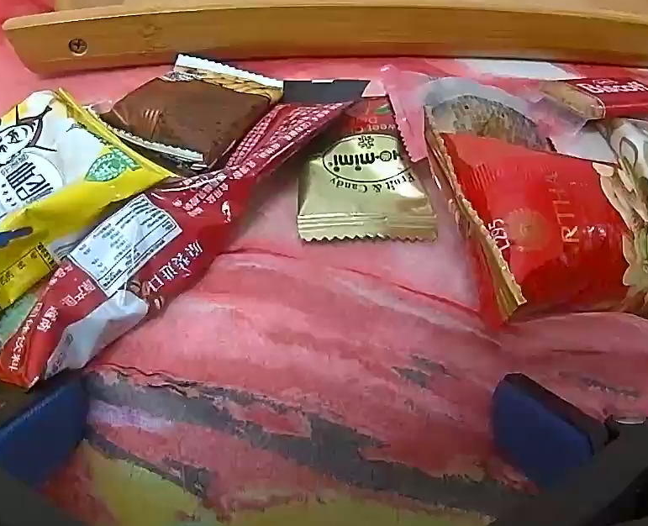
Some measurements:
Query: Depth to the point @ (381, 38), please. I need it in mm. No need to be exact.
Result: Around 247 mm
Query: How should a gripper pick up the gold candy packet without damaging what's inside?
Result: Grip it gently by its crimped edge and avoid squeezing the middle.
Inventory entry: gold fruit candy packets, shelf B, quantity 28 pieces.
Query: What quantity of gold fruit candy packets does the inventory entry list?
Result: The entry lists 28 pieces.
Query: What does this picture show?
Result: Several wrapped snacks and candies lie on a pink and red patterned cloth, with a wooden edge behind them and blue gripper tips in front.
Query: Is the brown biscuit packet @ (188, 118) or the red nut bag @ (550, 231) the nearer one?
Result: The red nut bag
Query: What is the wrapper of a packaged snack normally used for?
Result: Keeping food fresh and clean
